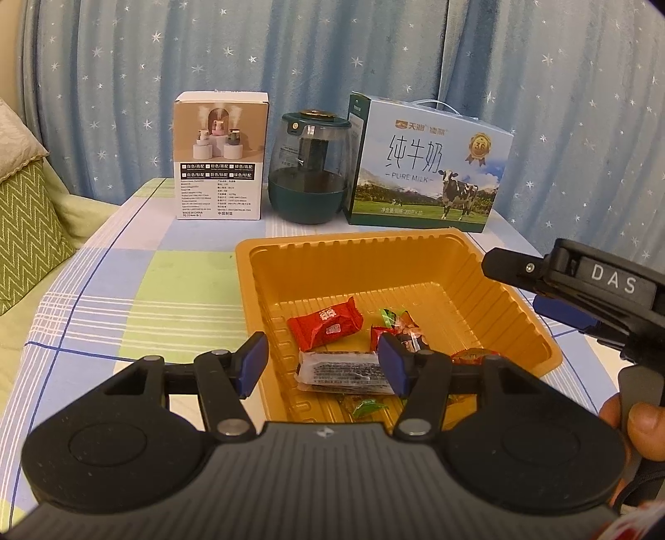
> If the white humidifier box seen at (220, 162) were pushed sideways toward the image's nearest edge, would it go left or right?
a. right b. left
b.
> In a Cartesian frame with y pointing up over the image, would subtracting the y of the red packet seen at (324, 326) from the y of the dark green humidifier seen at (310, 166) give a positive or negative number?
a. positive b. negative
a.
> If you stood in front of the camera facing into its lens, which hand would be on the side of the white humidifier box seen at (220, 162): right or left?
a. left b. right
b.
